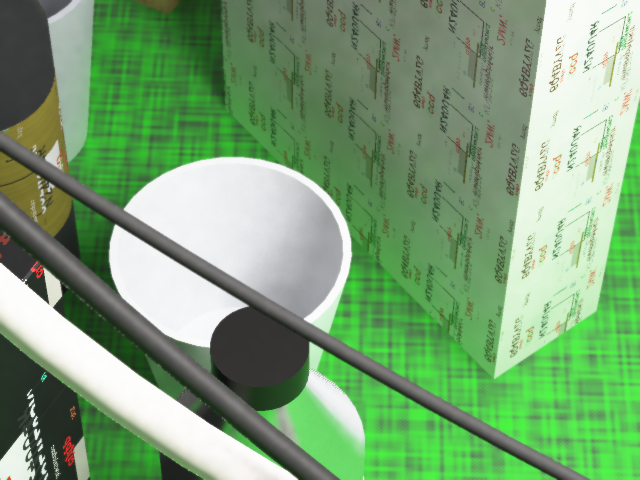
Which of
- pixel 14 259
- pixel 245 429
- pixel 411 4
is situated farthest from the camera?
pixel 411 4

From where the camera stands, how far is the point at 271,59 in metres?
0.835

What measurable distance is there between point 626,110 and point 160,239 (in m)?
0.393

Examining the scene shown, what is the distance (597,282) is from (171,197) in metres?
0.178

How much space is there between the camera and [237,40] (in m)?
0.854

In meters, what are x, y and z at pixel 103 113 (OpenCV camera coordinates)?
(-0.097, -0.057, 0.900)

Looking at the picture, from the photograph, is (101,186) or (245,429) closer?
(245,429)

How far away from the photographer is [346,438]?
0.634 metres

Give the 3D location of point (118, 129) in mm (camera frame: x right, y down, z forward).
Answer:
(-90, -49, 894)

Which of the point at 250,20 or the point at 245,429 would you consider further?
the point at 250,20

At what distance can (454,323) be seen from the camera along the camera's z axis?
2.680 feet

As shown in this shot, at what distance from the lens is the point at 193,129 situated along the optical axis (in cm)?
89.5

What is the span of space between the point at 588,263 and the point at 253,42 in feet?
0.556

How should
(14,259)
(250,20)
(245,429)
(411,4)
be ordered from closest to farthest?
1. (245,429)
2. (14,259)
3. (411,4)
4. (250,20)

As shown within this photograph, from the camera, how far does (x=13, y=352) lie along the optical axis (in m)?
0.586

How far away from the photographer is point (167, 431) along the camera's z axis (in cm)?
41.2

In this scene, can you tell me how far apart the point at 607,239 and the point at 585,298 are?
0.114ft

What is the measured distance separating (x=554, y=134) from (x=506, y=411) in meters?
0.144

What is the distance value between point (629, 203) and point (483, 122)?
0.176 metres

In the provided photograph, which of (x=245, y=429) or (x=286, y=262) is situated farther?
(x=286, y=262)

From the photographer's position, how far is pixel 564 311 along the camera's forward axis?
2.668 ft

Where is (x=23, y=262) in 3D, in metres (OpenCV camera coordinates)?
(-0.085, 0.006, 0.577)

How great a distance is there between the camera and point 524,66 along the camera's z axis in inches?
26.49
